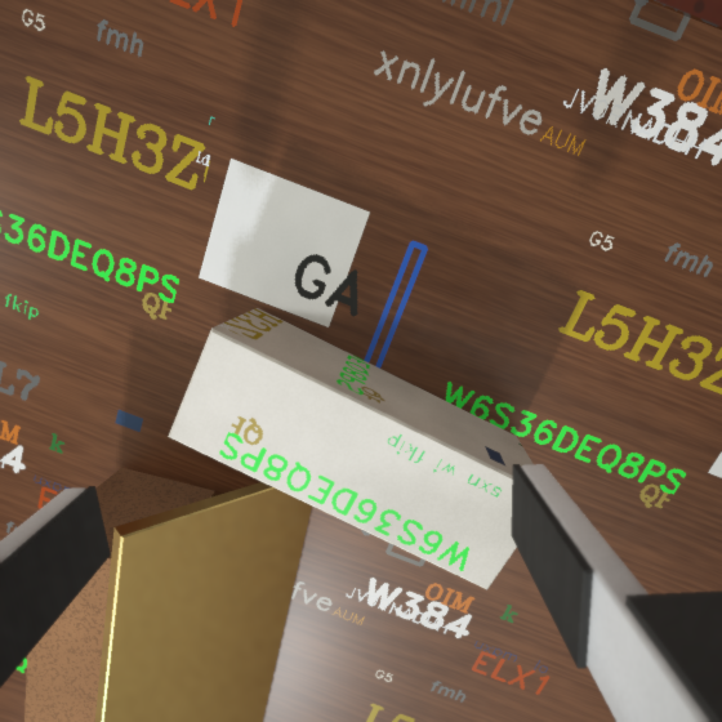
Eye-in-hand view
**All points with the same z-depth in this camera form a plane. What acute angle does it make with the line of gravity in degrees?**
75 degrees

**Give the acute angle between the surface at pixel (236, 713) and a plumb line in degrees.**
38 degrees

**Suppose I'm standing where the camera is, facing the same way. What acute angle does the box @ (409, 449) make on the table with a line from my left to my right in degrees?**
26 degrees

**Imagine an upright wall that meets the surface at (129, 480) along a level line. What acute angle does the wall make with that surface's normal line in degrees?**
90 degrees

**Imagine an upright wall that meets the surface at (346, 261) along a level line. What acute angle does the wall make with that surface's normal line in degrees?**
0 degrees

